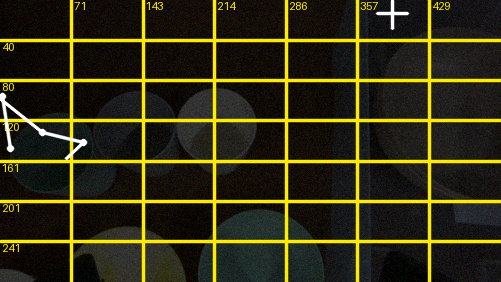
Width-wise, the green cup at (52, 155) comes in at 79 millimetres.
